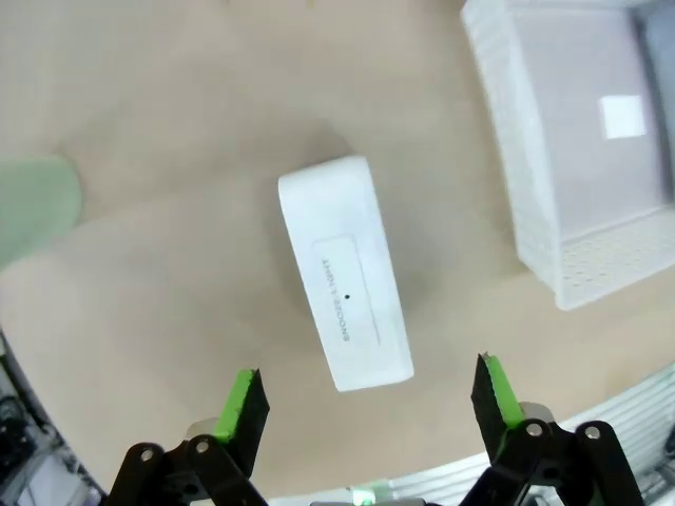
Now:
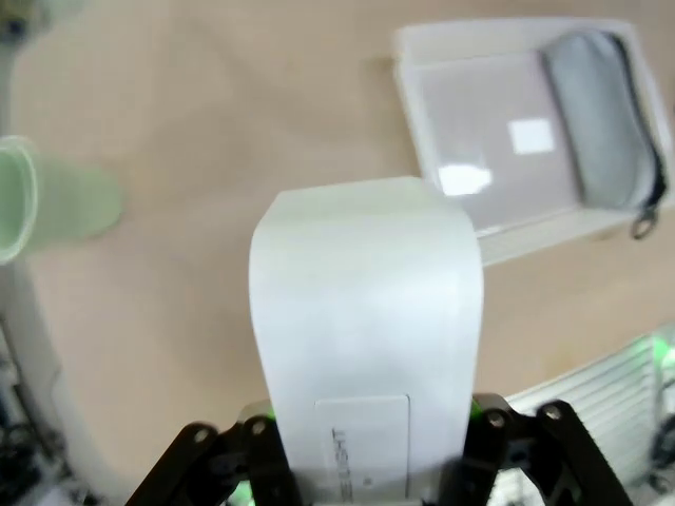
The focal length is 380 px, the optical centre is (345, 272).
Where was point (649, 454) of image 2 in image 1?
[665, 446]
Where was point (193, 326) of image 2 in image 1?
[188, 352]
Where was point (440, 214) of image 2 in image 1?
moved
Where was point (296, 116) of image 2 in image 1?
[326, 66]
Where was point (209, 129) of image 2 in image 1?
[197, 84]
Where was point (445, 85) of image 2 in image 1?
[529, 38]
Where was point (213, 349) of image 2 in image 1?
[216, 380]
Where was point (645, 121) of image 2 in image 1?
out of view
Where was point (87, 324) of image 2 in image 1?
[57, 346]
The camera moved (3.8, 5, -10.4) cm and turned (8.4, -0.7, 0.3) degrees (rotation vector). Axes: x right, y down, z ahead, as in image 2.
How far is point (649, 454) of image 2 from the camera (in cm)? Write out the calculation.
In image 1: (665, 446)
Lens distortion: too large to triangulate
Estimated depth ≈ 61.4 cm
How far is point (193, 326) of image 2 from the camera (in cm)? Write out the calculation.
In image 1: (188, 352)
Lens distortion: too large to triangulate
Estimated depth ≈ 38.0 cm
